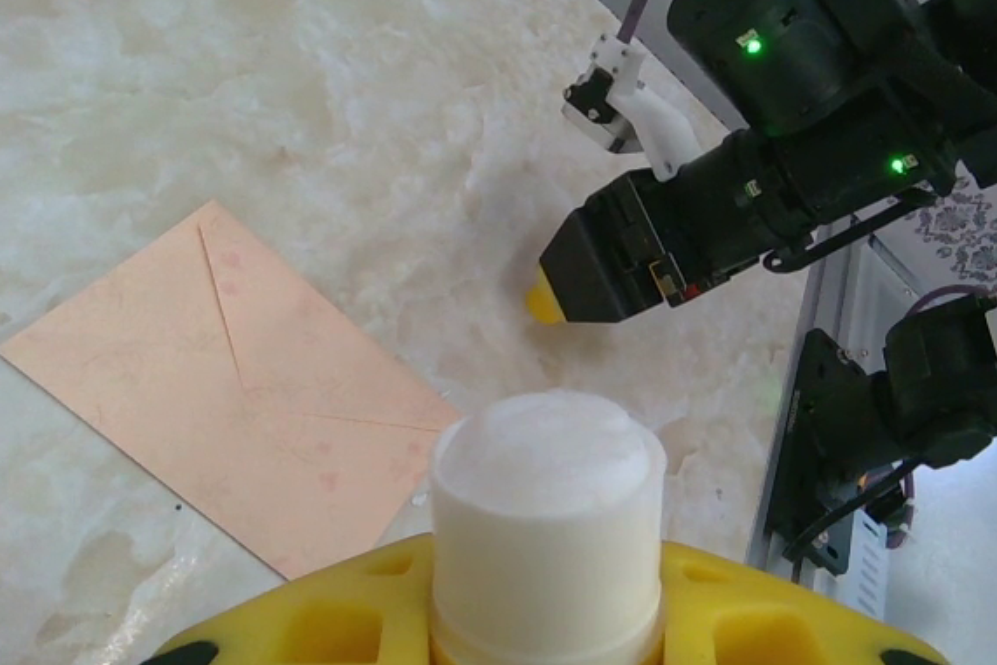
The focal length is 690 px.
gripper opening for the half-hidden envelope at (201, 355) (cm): 11
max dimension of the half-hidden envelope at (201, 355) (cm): 16
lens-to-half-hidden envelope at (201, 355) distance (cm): 29
